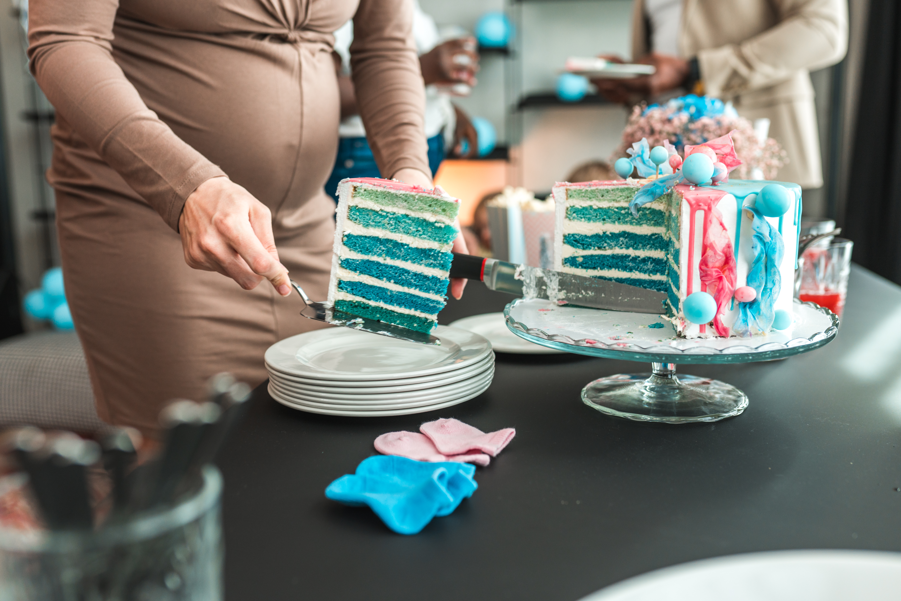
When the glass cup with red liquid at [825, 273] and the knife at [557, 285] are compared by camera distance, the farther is the glass cup with red liquid.
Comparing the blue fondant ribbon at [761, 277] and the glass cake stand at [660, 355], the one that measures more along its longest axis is the glass cake stand.
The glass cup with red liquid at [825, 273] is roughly 8.3 cm across.
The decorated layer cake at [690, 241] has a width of 22.8 cm.
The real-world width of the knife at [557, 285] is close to 2.8 cm.
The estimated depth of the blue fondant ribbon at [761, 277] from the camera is 91.5 cm.
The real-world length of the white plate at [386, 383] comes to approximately 19.6 cm.
